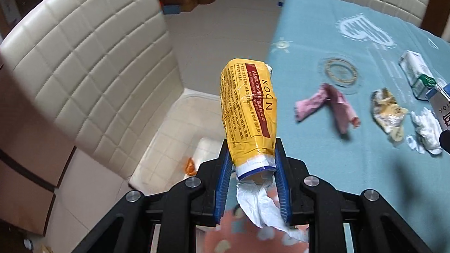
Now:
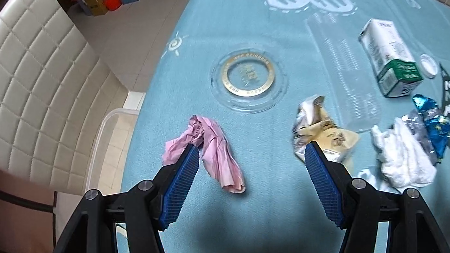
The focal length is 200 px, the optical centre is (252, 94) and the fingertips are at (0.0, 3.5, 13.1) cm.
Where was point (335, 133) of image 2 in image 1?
[395, 106]
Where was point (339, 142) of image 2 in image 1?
[399, 110]
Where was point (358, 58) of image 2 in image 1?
[400, 73]
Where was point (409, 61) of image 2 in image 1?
[430, 77]
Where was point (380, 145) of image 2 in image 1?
[417, 121]
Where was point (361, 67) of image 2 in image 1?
[403, 78]
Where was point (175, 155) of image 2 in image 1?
[308, 108]
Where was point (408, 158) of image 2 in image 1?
[434, 128]
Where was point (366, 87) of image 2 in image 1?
[407, 88]
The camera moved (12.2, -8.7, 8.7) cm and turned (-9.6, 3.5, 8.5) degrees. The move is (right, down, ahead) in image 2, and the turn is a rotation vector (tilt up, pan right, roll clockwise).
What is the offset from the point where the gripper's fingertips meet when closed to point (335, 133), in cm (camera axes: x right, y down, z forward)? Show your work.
Match in image 1: (395, 106)
Lens distortion: too large to triangulate
Depth ≈ 15.8 cm
Right of the camera ≈ 7.1 cm
Down from the camera ≈ 3.4 cm
From the fingertips = (right, down, depth) - fingertips = (7.1, 3.4, 15.8) - (0.0, 3.5, 13.1) = (7.1, -0.1, 2.7) cm
If I closed now, would that point be between the fingertips? no
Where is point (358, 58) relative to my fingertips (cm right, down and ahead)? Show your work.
Match in image 1: (400, 73)
Lens distortion: too large to triangulate
Depth ≈ 21.0 cm
Right of the camera ≈ 12.5 cm
Down from the camera ≈ -4.2 cm
From the fingertips = (right, down, depth) - fingertips = (12.5, -4.2, 21.0) - (0.0, 3.5, 13.1) = (12.5, -7.7, 7.9) cm
If I closed now, would that point be between the fingertips? no
